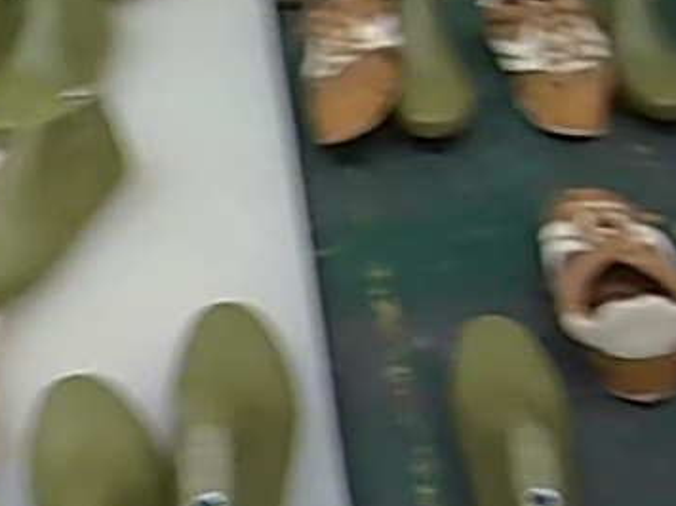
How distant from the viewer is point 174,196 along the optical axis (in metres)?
0.910

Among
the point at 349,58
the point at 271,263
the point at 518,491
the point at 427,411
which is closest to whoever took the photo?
the point at 518,491

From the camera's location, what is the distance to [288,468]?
0.669 meters

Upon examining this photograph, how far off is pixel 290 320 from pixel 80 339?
165 millimetres

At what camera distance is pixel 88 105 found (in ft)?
2.950

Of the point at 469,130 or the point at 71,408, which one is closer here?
the point at 71,408

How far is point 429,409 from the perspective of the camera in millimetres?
793

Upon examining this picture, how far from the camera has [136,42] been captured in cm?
111.0

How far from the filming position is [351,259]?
923mm

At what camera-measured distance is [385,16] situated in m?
1.084

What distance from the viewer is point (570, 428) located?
0.749 meters

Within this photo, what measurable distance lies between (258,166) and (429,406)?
253mm

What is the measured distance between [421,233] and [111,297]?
26.4cm

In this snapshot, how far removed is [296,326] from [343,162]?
9.52 inches

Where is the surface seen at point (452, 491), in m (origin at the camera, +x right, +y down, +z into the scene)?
(0.077, 0.160, 0.732)

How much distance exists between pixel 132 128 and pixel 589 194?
1.259 feet

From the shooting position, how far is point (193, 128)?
36.43 inches

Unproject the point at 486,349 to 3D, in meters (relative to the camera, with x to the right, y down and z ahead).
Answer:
(0.108, 0.070, 0.797)

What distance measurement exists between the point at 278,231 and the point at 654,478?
0.347m

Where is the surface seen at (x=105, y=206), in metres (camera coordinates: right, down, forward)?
(-0.188, -0.037, 0.913)

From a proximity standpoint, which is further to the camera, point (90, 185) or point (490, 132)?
point (490, 132)

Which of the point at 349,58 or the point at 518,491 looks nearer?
the point at 518,491

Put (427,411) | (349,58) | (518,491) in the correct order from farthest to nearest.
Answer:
1. (349,58)
2. (427,411)
3. (518,491)
